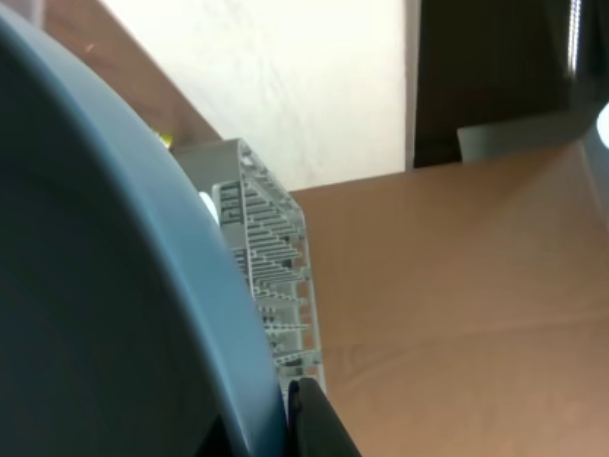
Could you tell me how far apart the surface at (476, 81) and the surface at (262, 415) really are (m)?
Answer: 0.944 m
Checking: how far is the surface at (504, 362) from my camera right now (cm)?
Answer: 107.2 cm
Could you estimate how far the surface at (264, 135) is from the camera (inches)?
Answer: 36.8 in
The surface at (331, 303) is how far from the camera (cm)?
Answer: 117.6 cm
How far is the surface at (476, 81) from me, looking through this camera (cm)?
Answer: 90.3 cm
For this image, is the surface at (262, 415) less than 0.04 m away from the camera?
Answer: no
